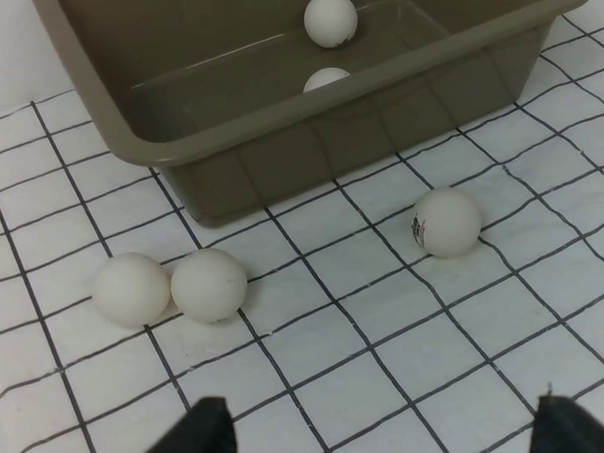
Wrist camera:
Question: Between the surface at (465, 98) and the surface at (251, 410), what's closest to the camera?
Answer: The surface at (251, 410)

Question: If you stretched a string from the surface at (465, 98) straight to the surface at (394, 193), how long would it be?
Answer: About 7.8 cm

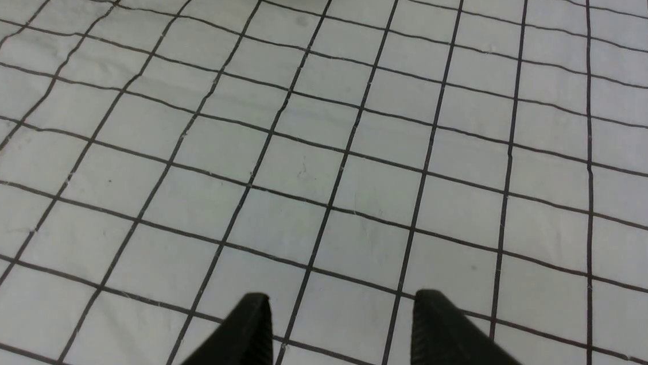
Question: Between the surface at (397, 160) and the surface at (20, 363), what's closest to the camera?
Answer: The surface at (20, 363)

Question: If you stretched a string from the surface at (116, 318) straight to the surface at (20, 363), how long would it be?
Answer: About 4.5 cm

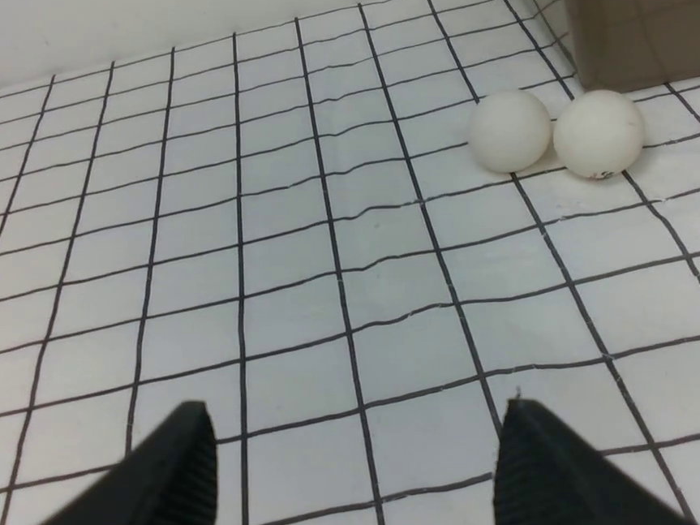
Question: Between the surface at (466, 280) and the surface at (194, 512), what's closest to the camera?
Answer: The surface at (194, 512)

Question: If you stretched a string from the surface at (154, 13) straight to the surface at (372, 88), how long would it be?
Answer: About 19.3 cm

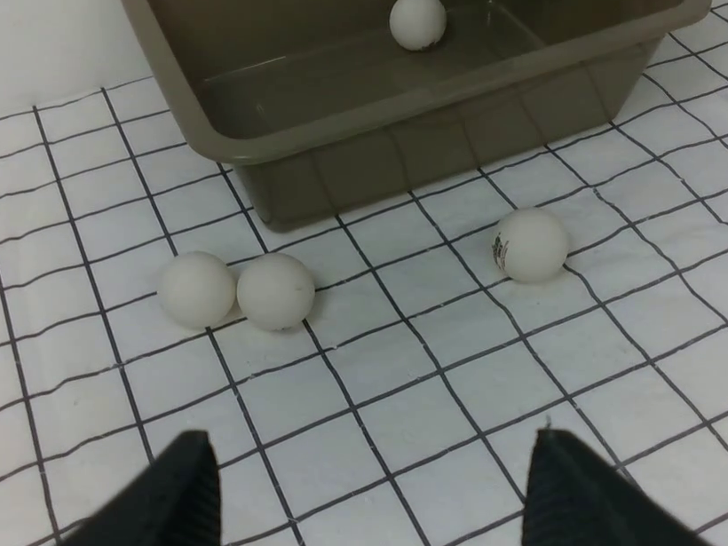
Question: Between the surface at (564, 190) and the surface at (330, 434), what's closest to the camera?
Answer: The surface at (330, 434)

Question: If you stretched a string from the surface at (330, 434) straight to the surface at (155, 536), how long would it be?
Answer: About 30.4 cm

